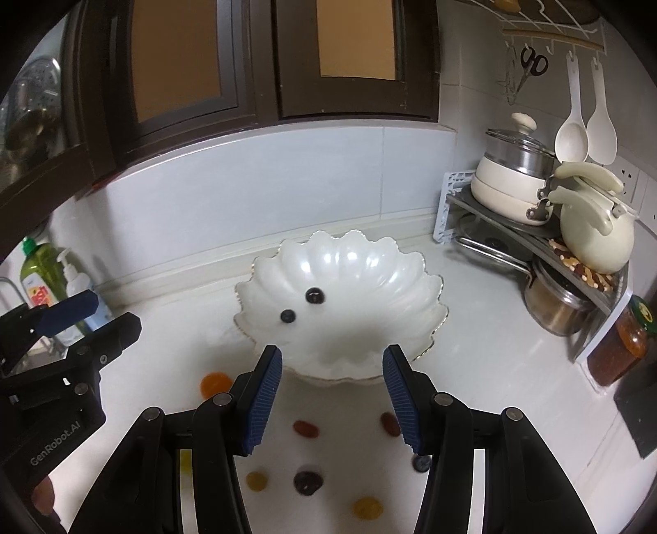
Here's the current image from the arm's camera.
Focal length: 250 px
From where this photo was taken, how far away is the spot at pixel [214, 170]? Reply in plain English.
In camera coordinates, the spot at pixel [214, 170] has a depth of 34.9 cm.
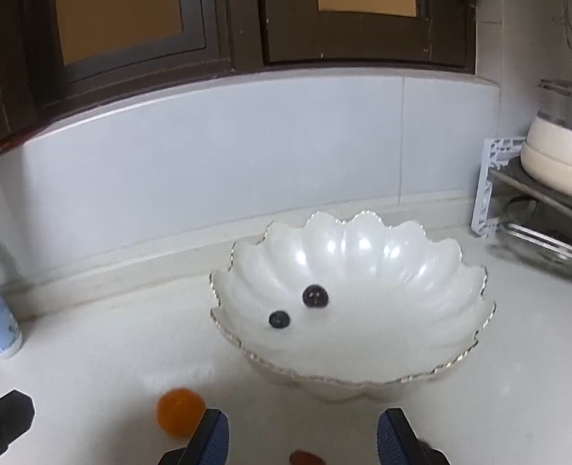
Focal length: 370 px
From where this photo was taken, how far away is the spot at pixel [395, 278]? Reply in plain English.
In camera coordinates, the spot at pixel [395, 278] has a depth of 43.9 cm.
